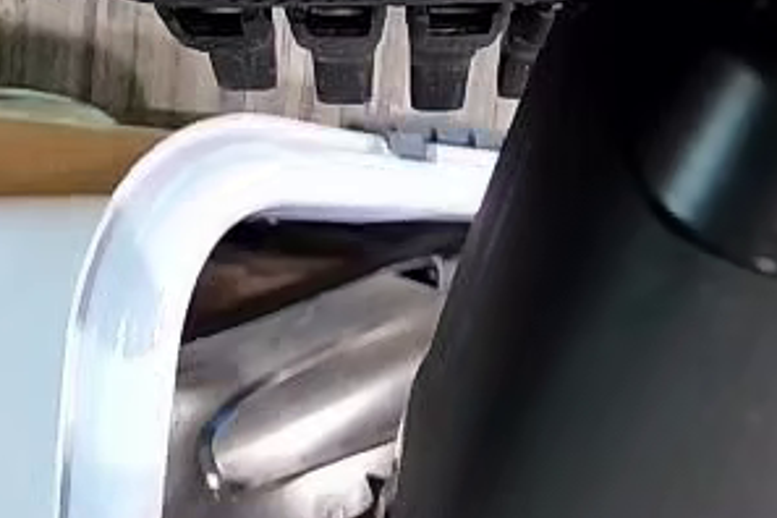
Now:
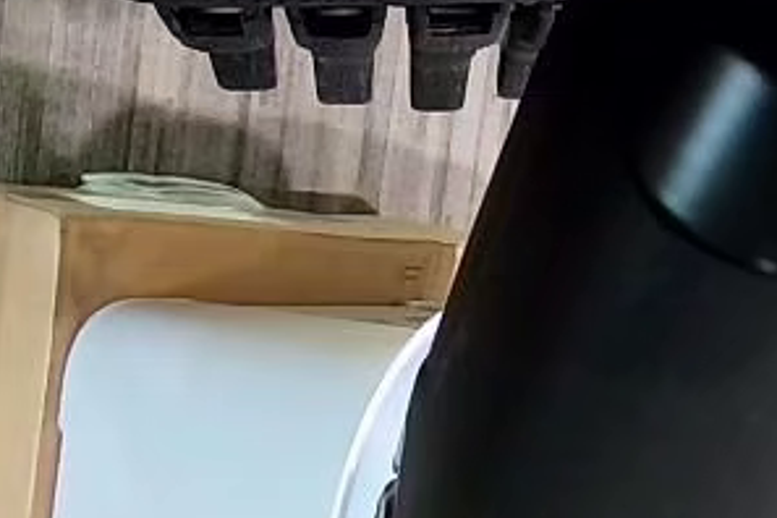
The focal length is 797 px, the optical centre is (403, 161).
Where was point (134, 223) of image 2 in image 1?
out of view
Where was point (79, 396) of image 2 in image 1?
out of view
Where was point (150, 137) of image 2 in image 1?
out of view
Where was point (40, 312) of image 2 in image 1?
out of view
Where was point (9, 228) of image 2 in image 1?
out of view
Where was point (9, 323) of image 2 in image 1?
out of view
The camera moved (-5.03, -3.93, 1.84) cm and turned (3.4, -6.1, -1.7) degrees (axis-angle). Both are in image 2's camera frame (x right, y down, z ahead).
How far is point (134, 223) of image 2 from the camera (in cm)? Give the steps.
Same point in image 1: out of view, so can't triangulate
Depth by eye ≈ 47.2 cm
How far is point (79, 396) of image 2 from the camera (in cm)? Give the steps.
Same point in image 1: out of view, so can't triangulate
Depth by eye ≈ 43.5 cm
